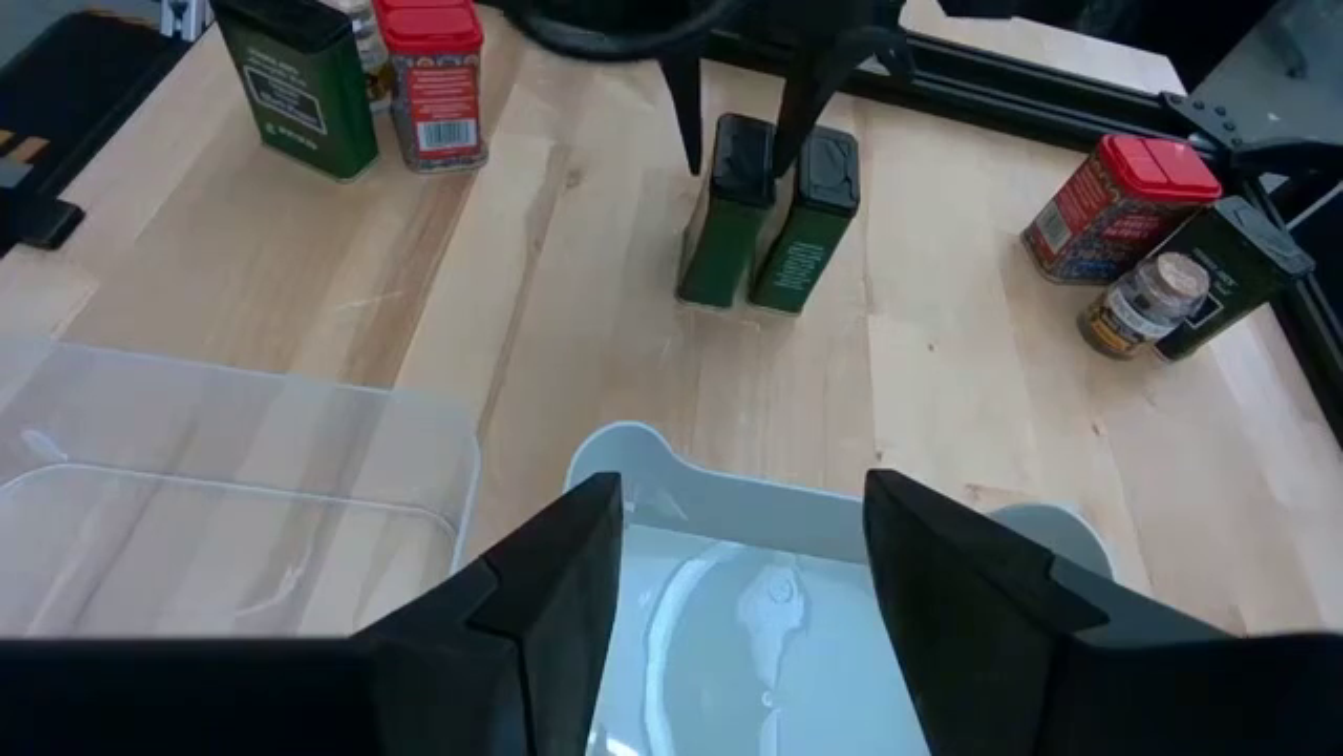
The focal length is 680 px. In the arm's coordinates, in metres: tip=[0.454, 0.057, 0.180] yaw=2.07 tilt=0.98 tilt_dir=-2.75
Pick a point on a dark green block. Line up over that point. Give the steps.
Dark green block: at (735, 206)
Spot straight below the gripper: (630, 704)
Offset right in the picture: about 0.031 m
Offset up in the picture: about 0.194 m
Picture right, in the arm's axes = (cos(yaw), sin(yaw)) = (cos(2.07), sin(2.07)) = (-0.479, 0.878)
Picture up, in the arm's axes = (-sin(yaw), cos(yaw)) = (-0.878, -0.479)
Move = offset right * picture right + offset up * picture up = 0.031 * (-0.479, 0.878) + 0.194 * (-0.878, -0.479) = (-0.185, -0.066) m
Goal = tip + move = (0.454, 0.057) + (-0.185, -0.066) = (0.269, -0.009) m
Distance to move = sqrt((-0.185)^2 + (-0.066)^2) = 0.196 m
Lined up to begin with (within 0.02 m)? 0.196 >= 0.02, so no
